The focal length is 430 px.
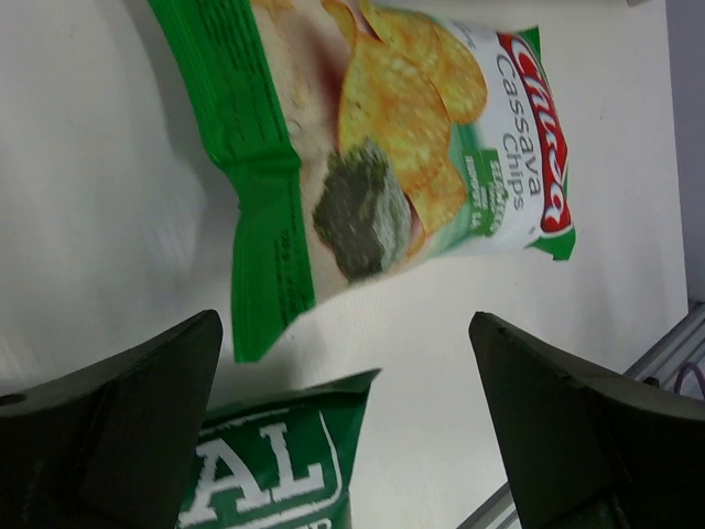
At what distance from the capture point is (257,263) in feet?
0.624

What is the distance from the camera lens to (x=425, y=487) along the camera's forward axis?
0.331 m

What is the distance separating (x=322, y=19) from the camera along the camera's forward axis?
0.609ft

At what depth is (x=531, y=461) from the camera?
103mm

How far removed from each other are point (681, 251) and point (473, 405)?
0.431m

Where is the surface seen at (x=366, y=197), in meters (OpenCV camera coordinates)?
(0.005, -0.030, 0.183)

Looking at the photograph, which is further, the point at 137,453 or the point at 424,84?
the point at 424,84

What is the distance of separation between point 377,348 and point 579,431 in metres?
0.221

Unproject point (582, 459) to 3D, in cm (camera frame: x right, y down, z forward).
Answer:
(4.3, 3.6, 8.1)

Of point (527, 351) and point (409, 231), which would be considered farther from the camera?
point (409, 231)

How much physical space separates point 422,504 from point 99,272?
0.280 meters

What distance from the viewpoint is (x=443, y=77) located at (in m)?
0.214

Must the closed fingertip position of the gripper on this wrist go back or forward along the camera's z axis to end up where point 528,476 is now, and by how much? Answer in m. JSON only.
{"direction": "back", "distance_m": 0.044}

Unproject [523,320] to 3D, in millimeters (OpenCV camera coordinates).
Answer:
(154, 47, 388)

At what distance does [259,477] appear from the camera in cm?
18.2

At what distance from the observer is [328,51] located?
0.183 metres

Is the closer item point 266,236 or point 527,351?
point 527,351

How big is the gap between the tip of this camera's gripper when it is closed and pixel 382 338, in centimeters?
15.6

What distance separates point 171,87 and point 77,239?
0.089 metres

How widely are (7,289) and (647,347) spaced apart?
62.9cm

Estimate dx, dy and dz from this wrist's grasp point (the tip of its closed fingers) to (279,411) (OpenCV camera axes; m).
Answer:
(-0.034, 0.049, 0.055)

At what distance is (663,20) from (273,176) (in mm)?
585

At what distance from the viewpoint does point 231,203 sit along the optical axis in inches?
9.43

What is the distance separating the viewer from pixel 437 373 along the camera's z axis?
0.331 m

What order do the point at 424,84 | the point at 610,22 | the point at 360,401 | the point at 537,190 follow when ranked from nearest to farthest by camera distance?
the point at 424,84 → the point at 360,401 → the point at 537,190 → the point at 610,22

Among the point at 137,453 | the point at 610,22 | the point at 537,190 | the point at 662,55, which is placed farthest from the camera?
the point at 662,55

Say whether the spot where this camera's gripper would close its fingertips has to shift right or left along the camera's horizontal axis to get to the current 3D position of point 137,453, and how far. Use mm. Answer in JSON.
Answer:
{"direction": "left", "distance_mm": 45}
